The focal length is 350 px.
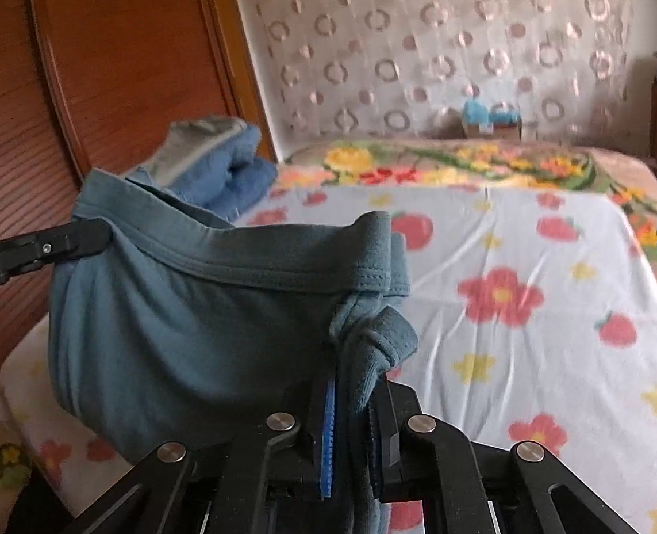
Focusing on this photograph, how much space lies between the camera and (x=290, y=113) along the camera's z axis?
221.2cm

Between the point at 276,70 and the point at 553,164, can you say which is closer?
the point at 553,164

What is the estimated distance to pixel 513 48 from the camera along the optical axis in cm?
143.2

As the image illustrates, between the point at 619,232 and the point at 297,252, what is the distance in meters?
0.327

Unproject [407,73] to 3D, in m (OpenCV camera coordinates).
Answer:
(0.438, -1.104, 1.769)

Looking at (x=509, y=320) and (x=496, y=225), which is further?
(x=496, y=225)

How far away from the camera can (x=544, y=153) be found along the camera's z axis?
42.98 inches

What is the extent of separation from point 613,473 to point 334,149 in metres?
1.461

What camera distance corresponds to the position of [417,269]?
0.990ft

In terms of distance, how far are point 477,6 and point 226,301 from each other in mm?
2012

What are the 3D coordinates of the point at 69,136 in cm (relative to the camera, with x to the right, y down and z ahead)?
(-70.0, -34.3, 71.3)

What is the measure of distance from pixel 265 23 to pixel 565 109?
187.4 centimetres

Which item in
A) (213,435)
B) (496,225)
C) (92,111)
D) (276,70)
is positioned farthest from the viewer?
(276,70)

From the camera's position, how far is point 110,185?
17.0 cm

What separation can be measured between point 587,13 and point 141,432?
7.129 ft

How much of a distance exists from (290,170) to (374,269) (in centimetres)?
125.4

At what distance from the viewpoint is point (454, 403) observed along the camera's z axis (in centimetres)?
19.0

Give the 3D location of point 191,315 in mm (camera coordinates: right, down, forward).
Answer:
(-66, 24, 162)

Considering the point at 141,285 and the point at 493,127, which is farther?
the point at 493,127

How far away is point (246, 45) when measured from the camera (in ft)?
6.433

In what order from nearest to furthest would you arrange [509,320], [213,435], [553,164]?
[213,435] < [509,320] < [553,164]

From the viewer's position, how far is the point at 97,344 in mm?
158

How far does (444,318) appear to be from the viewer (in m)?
0.248
